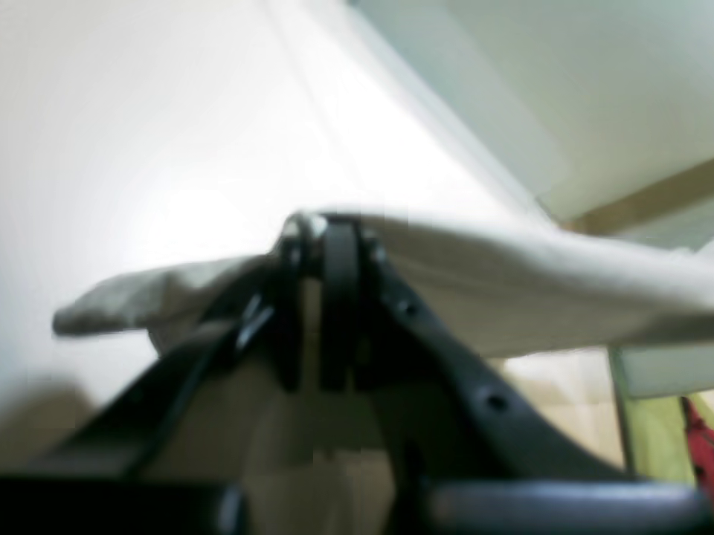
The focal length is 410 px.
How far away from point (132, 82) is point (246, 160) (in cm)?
12.3

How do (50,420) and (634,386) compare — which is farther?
(634,386)

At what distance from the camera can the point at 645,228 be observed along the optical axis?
0.904 meters

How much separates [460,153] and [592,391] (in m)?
0.484

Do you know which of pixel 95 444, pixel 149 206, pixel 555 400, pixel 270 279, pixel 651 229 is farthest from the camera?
pixel 651 229

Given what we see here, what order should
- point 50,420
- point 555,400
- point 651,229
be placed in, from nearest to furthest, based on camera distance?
1. point 50,420
2. point 555,400
3. point 651,229

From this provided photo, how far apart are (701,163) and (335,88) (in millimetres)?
731

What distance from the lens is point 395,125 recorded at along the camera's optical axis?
0.633 meters

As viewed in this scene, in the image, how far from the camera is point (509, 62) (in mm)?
722

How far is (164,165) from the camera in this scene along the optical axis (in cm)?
34.4

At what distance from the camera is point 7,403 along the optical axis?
219 mm

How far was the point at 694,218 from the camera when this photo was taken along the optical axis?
0.847m

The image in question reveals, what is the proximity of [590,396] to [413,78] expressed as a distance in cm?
64.3

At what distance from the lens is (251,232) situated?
0.381m

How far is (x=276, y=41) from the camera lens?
513 millimetres

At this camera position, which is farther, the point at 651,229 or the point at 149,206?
the point at 651,229

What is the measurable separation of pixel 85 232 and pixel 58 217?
0.020 m

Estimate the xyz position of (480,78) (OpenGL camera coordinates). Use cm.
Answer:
(21.9, 33.9, -74.7)

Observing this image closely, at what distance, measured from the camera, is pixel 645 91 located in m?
0.729

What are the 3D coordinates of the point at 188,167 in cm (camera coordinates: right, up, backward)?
(-15.5, 9.2, -36.0)

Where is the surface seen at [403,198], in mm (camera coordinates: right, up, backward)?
(63, 96, -570)

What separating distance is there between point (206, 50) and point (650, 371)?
959 millimetres

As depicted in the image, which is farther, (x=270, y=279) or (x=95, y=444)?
(x=270, y=279)
